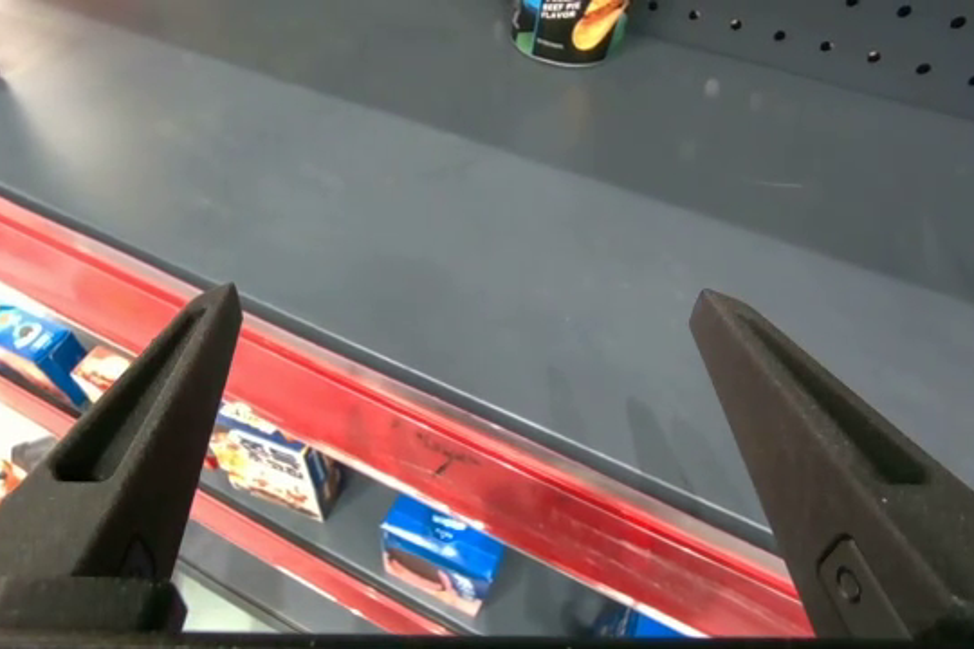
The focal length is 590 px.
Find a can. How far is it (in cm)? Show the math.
Pixel: (565, 29)
Opposite edges: (513, 33), (623, 33)
Apparent span = 623 - 513 = 110 px
Real span: about 7.0 cm
Depth = focal length * real span / apparent span = 590 * 7.0 / 110 = 37.5 cm
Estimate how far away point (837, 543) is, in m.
0.080
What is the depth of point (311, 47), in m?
0.362
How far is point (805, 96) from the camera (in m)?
0.346
